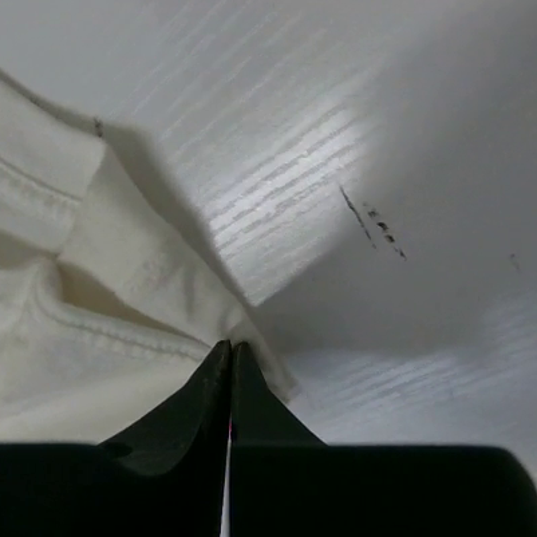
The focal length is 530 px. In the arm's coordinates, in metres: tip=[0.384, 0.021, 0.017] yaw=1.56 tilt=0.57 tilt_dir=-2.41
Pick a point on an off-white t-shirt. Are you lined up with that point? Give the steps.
Off-white t-shirt: at (6, 295)
Spot straight below the gripper: (238, 349)
Gap right in the image ≈ -0.084 m
Gap up in the image ≈ 0.002 m
Image right, in the arm's axes = (cos(yaw), sin(yaw)) = (cos(1.56), sin(1.56)) = (0.011, 1.000)
Image up, in the arm's axes = (-sin(yaw), cos(yaw)) = (-1.000, 0.011)
Move = gap right × image right + gap up × image up = -0.084 × (0.011, 1.000) + 0.002 × (-1.000, 0.011) = (-0.003, -0.084) m
Goal = tip + move = (0.384, 0.021) + (-0.003, -0.084) = (0.381, -0.063) m
Length of the move = √((-0.003)² + (-0.084)²) = 0.084 m
Lined up (within 0.02 m)? 0.084 ≥ 0.02, so no
